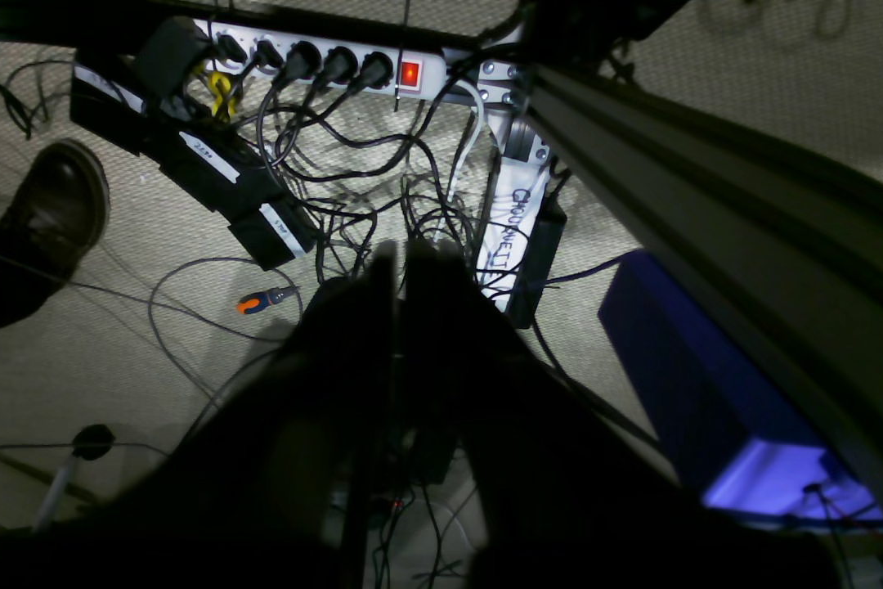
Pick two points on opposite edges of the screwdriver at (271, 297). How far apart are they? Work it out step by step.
Actual size ≈ 12.6 cm
Edges: (236, 308), (298, 290)
Size in pixels = √((298 - 236)² + (308 - 290)²) = 65 px
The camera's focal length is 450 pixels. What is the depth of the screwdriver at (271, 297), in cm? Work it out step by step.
Depth = focal length · actual size / size in pixels = 450 · 12.6 / 65 = 87.2 cm
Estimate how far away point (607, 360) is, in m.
0.940
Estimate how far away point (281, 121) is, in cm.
65.1
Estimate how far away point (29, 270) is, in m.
0.724
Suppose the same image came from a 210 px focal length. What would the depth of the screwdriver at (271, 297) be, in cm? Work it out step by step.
Depth = focal length · actual size / size in pixels = 210 · 12.6 / 65 = 40.7 cm
